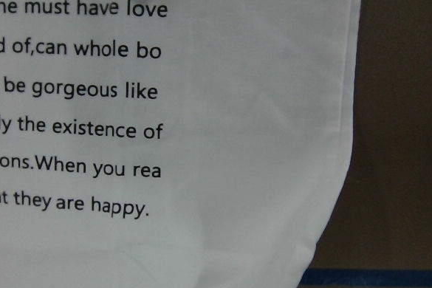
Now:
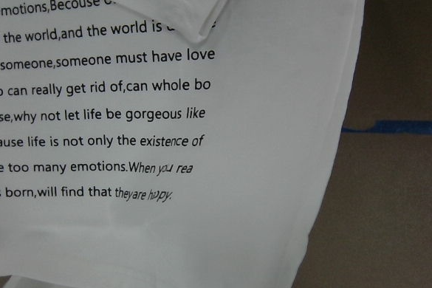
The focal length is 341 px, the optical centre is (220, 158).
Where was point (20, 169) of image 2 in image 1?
out of view
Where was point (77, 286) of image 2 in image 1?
out of view
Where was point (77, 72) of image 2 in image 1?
out of view
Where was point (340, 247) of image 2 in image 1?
out of view
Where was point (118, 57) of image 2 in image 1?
out of view
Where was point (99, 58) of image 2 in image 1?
out of view
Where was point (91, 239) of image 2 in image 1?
out of view
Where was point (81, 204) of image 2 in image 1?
out of view
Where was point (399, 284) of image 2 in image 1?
out of view
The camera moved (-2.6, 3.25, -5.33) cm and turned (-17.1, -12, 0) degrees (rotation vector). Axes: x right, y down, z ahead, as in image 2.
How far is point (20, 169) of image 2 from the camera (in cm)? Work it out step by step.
Match in image 1: out of view, so can't triangulate
Estimated depth ≈ 23.8 cm
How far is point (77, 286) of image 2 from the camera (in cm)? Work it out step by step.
Match in image 1: out of view, so can't triangulate
Estimated depth ≈ 22.3 cm
